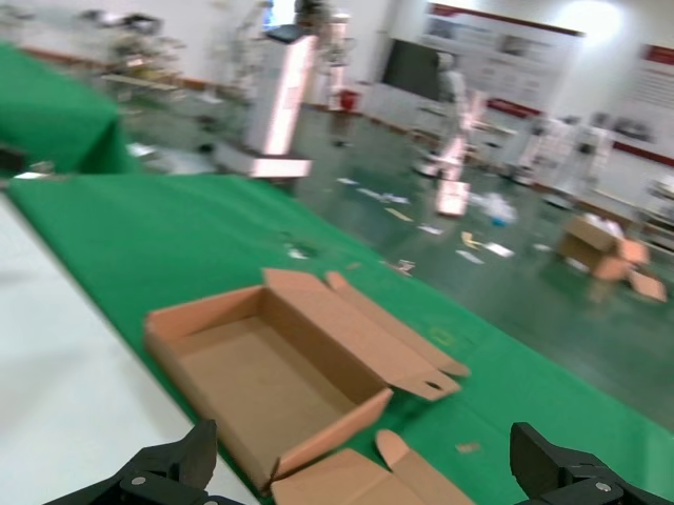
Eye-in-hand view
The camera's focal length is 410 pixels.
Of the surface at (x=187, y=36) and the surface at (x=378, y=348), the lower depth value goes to the surface at (x=378, y=348).
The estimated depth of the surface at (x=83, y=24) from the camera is 4.66 meters.
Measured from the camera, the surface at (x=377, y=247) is 3.09 meters away.
